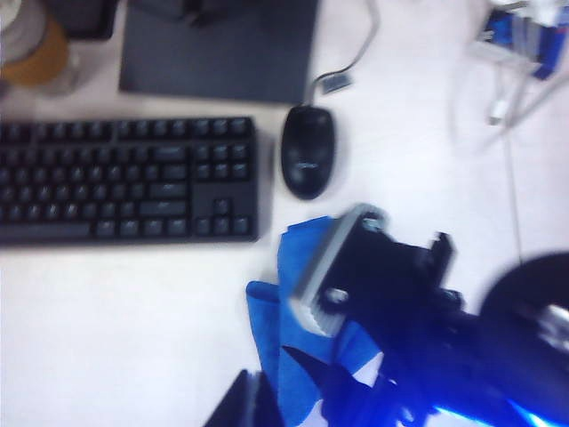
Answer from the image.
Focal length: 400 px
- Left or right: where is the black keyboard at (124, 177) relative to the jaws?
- Left.
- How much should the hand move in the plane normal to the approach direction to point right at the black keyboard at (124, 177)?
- 0.169 metres to the left and 0.092 metres down.
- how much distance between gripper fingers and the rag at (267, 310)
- 0.316 metres.
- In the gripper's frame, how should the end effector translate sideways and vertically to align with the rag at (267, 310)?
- 0.018 metres to the left and 0.201 metres down.
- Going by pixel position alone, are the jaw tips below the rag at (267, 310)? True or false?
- True.
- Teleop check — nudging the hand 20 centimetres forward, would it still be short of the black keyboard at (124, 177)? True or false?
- True.
